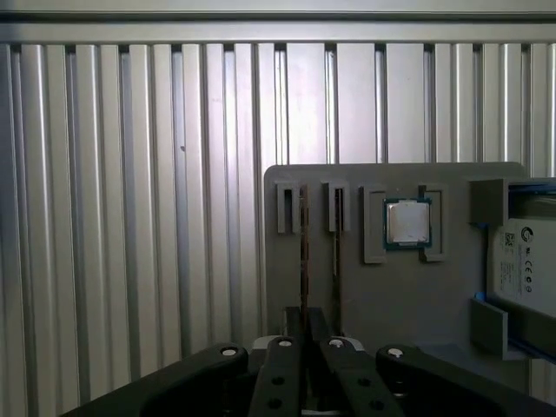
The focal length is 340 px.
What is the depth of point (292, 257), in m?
0.260
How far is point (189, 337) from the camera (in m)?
0.267
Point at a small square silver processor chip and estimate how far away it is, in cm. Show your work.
Pixel: (408, 219)
Edge pixels: (407, 200), (407, 245)
Size in the image = 245 - 200 = 45 px
Actual size ≈ 3.3 cm
Depth = focal length · actual size / size in the image = 340 · 3.3 / 45 = 24.9 cm
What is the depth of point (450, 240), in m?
0.265
